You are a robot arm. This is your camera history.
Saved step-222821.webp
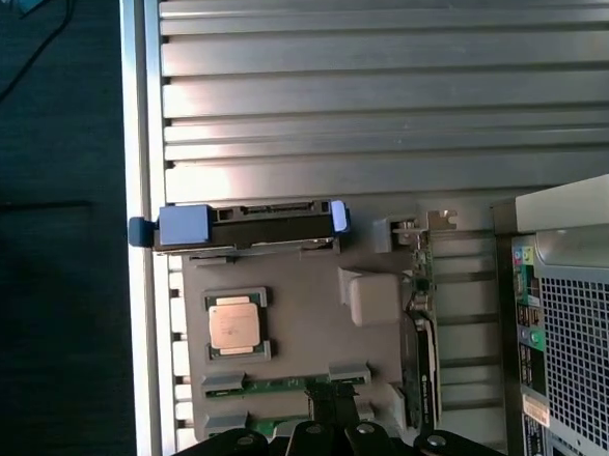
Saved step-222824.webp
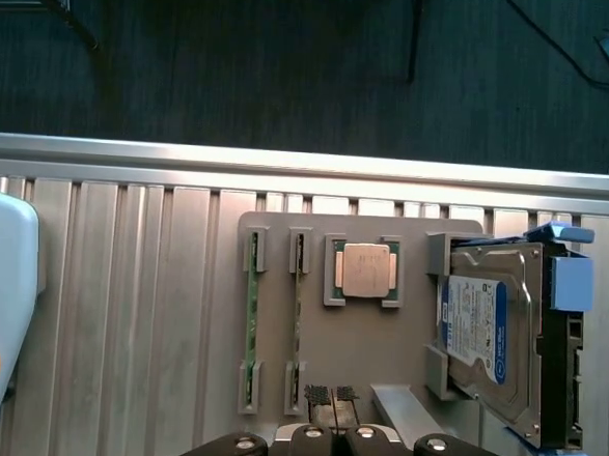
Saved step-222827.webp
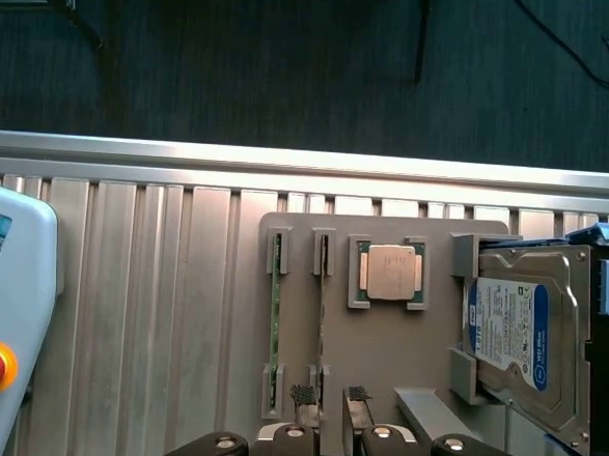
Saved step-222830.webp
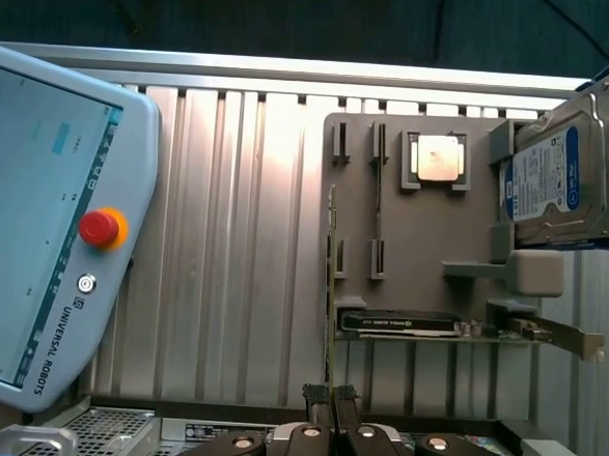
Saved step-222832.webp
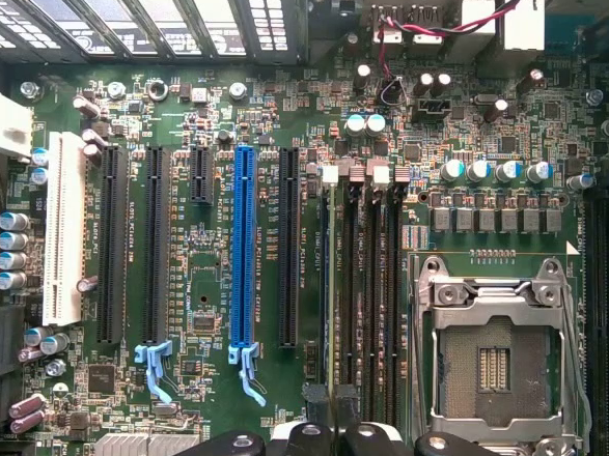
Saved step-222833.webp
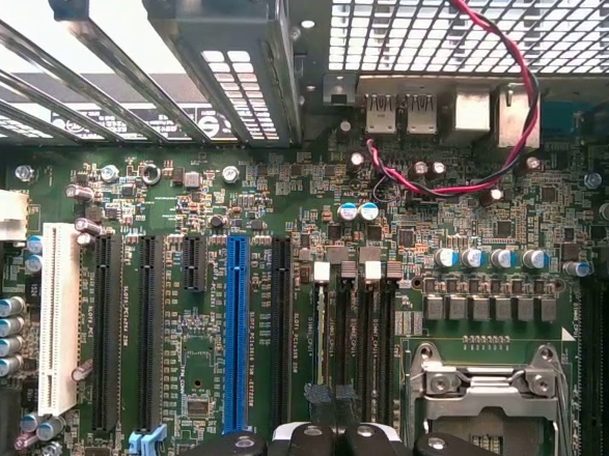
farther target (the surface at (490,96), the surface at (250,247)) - The surface at (250,247)
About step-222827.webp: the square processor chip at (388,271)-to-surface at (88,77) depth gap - 893 millimetres
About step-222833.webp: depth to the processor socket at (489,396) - 180 millimetres
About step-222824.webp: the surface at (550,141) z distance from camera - 1257 millimetres
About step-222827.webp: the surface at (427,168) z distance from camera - 352 millimetres
